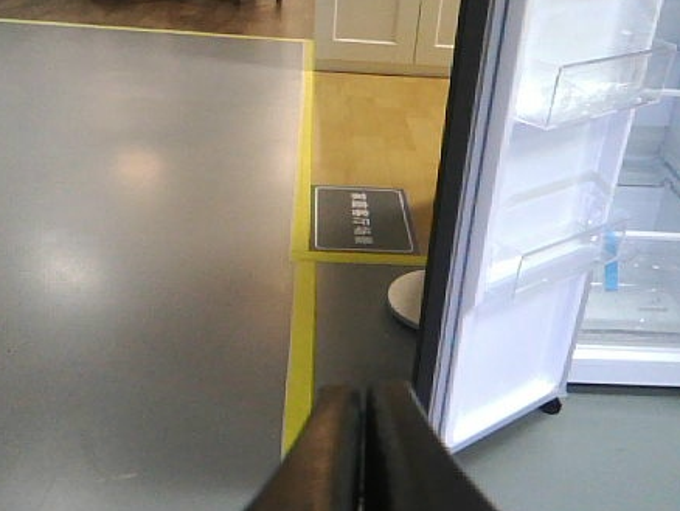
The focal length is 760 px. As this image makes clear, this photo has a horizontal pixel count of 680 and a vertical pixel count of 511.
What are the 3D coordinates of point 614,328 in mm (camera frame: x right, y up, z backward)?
(578, -154, -1610)

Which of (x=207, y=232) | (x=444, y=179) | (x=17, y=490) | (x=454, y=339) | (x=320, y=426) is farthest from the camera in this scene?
(x=207, y=232)

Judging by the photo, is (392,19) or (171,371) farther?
(392,19)

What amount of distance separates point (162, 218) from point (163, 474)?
1.027m

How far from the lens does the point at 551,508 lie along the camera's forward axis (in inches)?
52.36

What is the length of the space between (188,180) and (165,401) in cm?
109.4

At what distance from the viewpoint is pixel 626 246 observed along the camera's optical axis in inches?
59.25

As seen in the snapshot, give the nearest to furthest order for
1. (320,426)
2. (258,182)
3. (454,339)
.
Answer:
(320,426)
(454,339)
(258,182)

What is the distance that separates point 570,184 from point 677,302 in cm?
53.7

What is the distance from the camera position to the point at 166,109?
307.5 cm

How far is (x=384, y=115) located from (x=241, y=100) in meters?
0.603

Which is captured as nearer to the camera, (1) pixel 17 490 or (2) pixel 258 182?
(1) pixel 17 490

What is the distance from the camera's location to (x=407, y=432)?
10.0cm

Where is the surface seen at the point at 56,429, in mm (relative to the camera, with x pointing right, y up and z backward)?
(-526, -323, -1452)

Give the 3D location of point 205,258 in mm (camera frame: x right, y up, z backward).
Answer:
(-356, -9, -2045)

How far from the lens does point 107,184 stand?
7.944 feet

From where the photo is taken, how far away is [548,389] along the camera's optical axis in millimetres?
1470

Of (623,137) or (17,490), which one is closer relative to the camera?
(623,137)

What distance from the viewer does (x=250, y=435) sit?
1.457 metres

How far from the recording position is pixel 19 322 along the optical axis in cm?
174.8

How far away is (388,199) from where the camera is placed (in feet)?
7.961

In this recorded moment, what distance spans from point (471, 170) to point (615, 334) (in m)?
0.742
